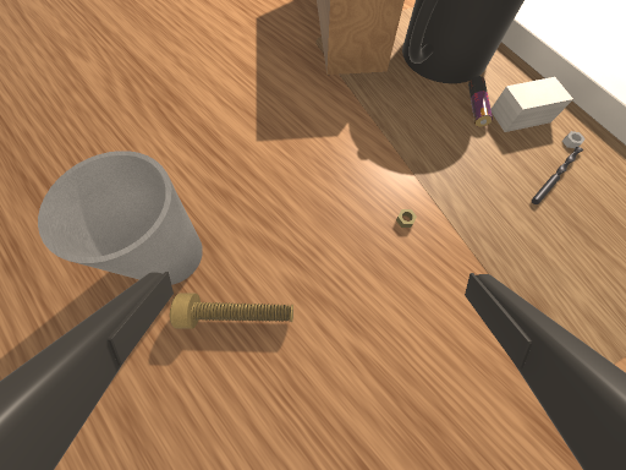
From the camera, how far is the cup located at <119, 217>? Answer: Around 20.0 centimeters.
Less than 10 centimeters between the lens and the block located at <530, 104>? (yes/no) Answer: No.
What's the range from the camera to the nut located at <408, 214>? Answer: Around 23.9 centimeters.
